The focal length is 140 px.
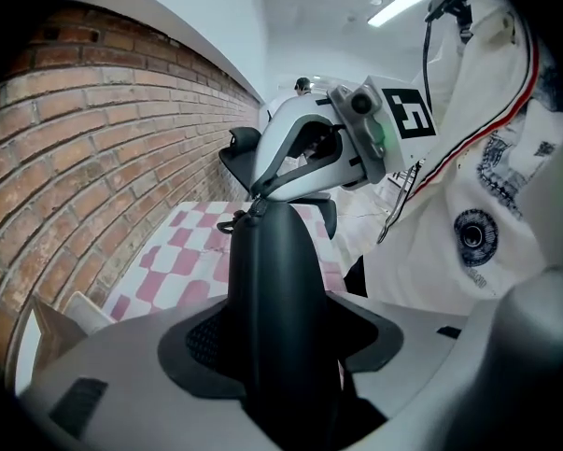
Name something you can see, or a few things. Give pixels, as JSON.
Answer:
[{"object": "black glasses case", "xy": [272, 301]}]

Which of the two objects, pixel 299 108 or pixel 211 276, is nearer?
pixel 299 108

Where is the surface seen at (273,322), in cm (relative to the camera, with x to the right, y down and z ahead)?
(-0.4, 5.0, 6.4)

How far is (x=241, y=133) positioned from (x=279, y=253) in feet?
3.109

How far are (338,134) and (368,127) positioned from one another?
0.092 feet

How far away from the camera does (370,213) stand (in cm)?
210.7

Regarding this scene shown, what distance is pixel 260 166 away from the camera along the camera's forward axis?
9.6 cm

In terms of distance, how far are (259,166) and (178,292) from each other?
13.35 inches

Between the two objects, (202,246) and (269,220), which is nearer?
(269,220)

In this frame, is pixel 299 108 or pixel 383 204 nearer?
pixel 299 108

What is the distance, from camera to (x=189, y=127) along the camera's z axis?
1.728 ft

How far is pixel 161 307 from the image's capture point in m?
0.229

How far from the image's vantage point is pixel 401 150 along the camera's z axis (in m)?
0.095

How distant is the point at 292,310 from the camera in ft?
0.221

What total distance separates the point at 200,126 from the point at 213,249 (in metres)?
0.708

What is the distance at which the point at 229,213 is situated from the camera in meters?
0.500

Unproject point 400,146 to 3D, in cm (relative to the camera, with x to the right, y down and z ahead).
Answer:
(10.5, -7.0, 9.4)

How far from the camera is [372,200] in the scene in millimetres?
2477
